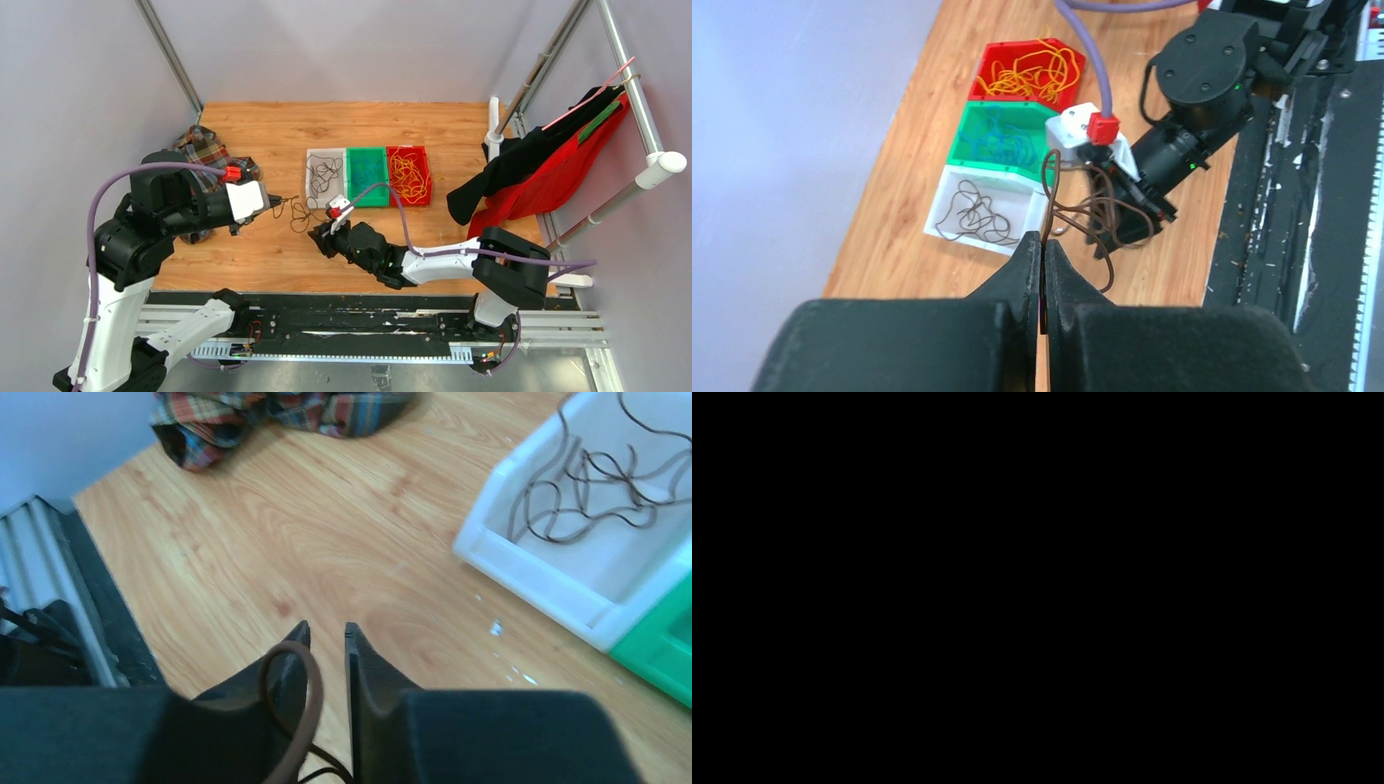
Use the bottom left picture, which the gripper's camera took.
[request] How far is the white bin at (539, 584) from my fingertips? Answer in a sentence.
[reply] Measured from the fingertips, the white bin at (539, 584) is 163 mm away.
